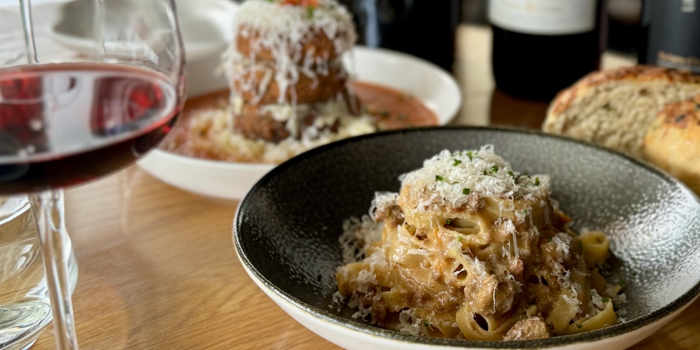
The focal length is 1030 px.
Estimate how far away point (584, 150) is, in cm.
61.3
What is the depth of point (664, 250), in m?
0.553
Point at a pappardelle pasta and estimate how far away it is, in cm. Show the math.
Pixel: (475, 256)
Endpoints: (340, 238), (619, 286)
Apparent size = √((619 - 340)² + (286 - 238)²) = 283 px
Physical size ≈ 14.4 cm
Distance = focal length × physical size / apparent size = 1030 × 14.4 / 283 = 52.4 cm
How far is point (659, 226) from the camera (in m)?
0.567
